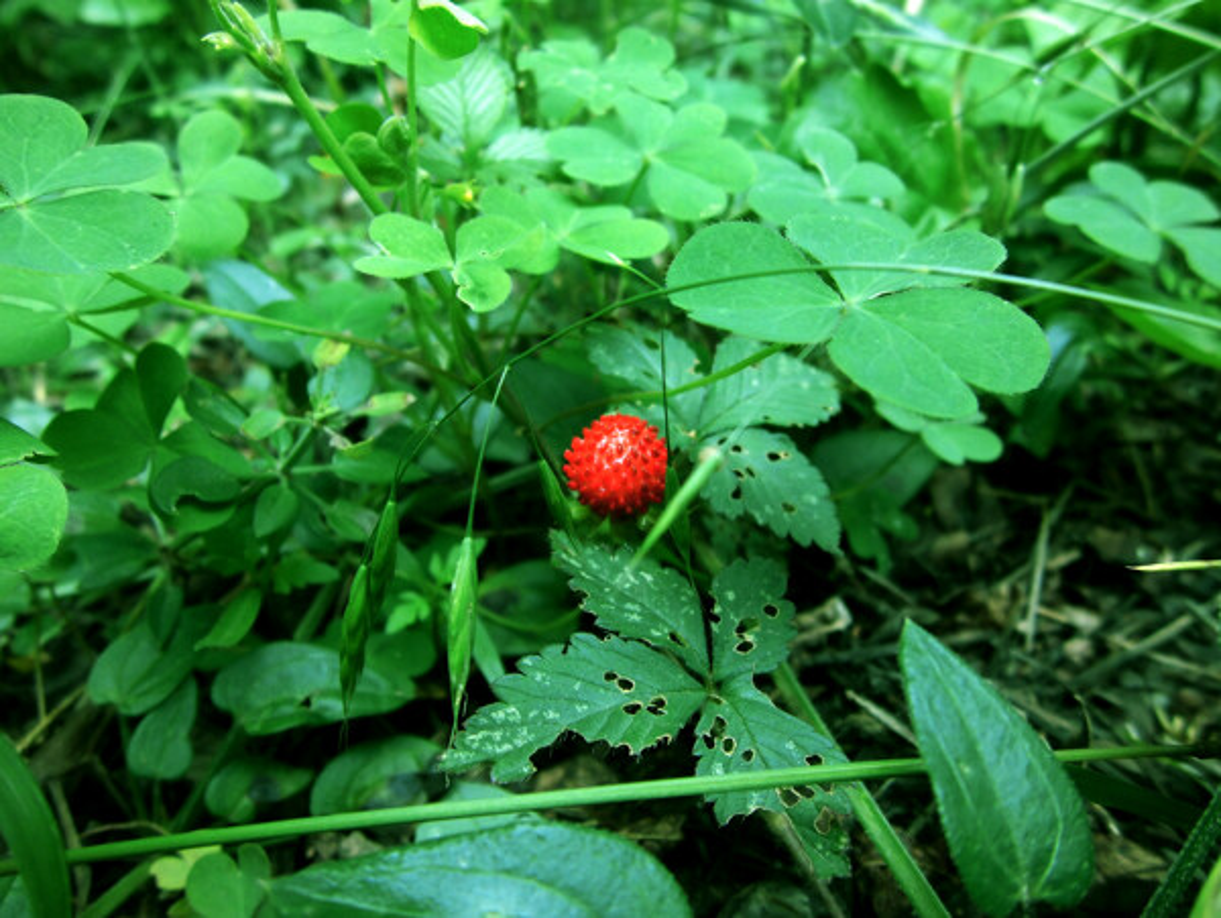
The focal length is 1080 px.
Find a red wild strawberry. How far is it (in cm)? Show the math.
Position in the image: (617, 467)
Edge pixels: (597, 420), (637, 513)
Size in the image = sqrt((637 - 597)^2 + (513 - 420)^2) = 101 px
Physical size: about 1.1 cm
Distance = focal length * physical size / size in the image = 1080 * 1.1 / 101 = 11.8 cm
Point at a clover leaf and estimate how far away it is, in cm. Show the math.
Position in the image: (867, 304)
Edge pixels: (680, 251), (1047, 357)
Size in the image = sqrt((1047 - 680)^2 + (357 - 251)^2) = 382 px
Physical size: about 3.9 cm
Distance = focal length * physical size / size in the image = 1080 * 3.9 / 382 = 11.0 cm
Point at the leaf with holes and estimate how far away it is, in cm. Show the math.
Position in the image: (578, 705)
Edge pixels: (442, 760), (688, 674)
Size in the image = sqrt((688 - 442)^2 + (760 - 674)^2) = 261 px
Physical size: about 2.7 cm
Distance = focal length * physical size / size in the image = 1080 * 2.7 / 261 = 11.2 cm
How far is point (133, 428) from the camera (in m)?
0.129
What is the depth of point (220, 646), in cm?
12.8
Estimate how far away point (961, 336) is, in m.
0.108
